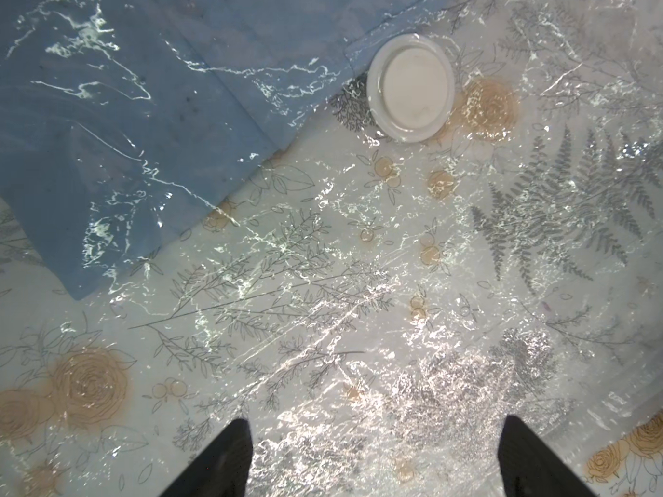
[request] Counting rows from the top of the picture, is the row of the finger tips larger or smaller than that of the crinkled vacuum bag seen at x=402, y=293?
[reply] Larger.
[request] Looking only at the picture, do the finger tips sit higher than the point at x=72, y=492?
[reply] Yes.
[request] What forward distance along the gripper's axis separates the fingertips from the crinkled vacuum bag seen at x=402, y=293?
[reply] 11.1 centimetres.
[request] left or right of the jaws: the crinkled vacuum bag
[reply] Right.
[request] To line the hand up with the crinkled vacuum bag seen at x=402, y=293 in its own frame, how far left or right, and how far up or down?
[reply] Right: 2.1 centimetres, then down: 3.0 centimetres.
